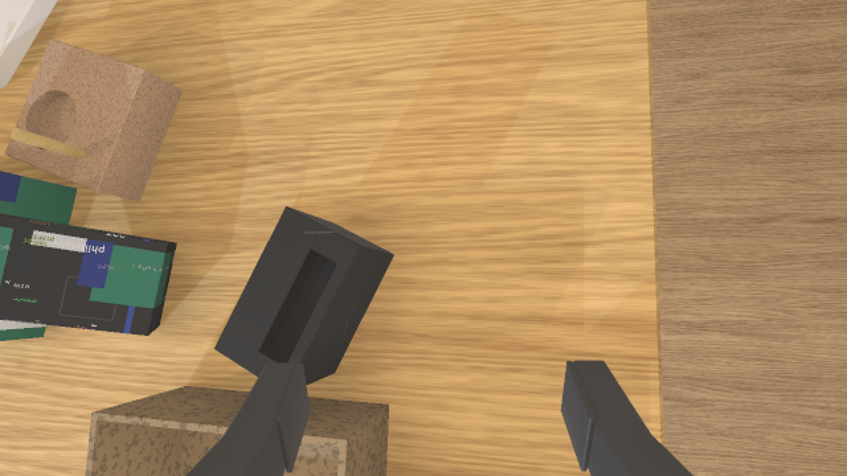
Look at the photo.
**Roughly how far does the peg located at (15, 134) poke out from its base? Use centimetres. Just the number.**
4

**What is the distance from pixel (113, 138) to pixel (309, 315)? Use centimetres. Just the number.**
16

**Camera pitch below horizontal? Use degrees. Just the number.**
77

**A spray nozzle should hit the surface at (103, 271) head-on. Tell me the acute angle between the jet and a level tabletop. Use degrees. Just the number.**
59

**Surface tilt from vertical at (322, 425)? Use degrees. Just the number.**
0

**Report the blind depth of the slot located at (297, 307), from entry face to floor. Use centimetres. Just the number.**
1

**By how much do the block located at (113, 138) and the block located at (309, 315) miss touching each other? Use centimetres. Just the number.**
12

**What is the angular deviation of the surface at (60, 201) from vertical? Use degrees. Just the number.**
0

